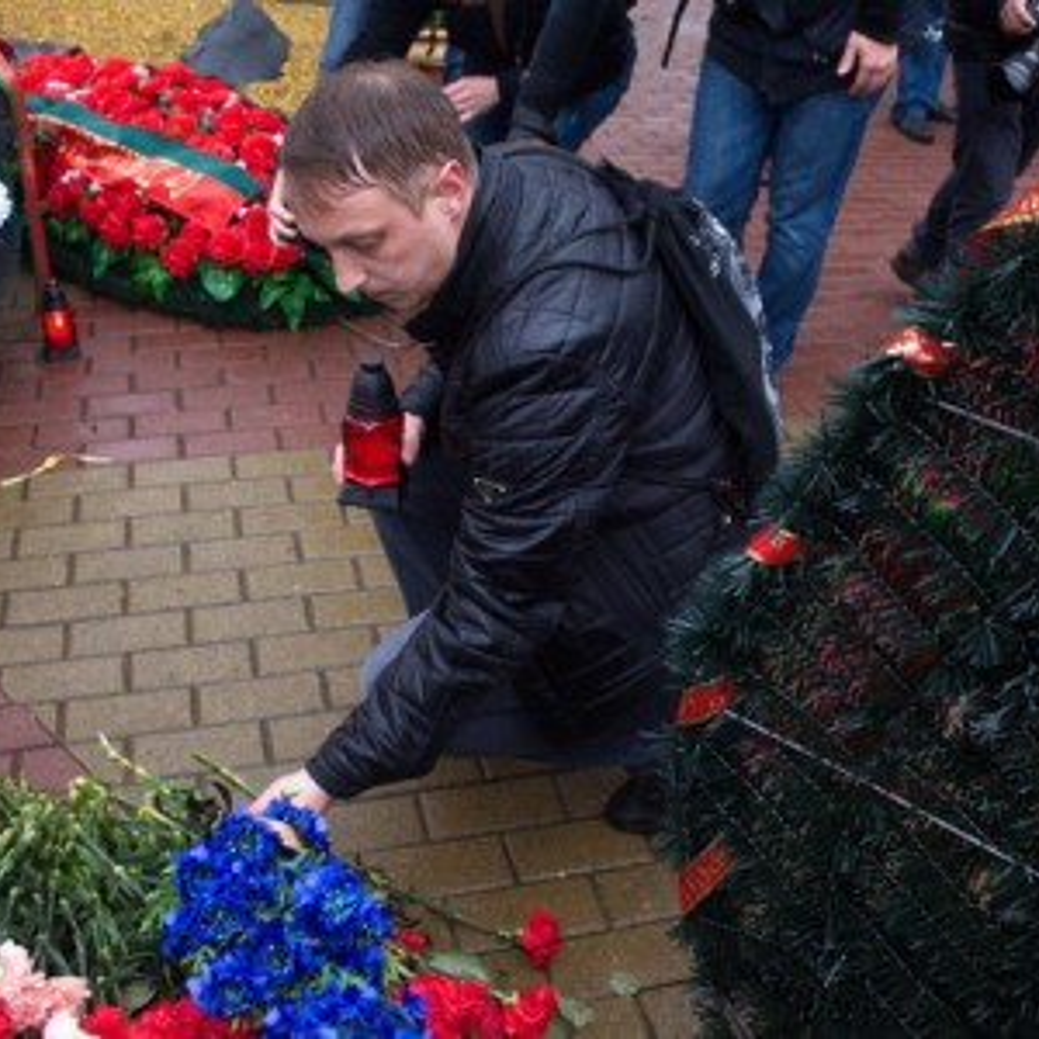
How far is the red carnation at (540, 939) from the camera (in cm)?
226.4
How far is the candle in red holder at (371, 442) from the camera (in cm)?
248.4
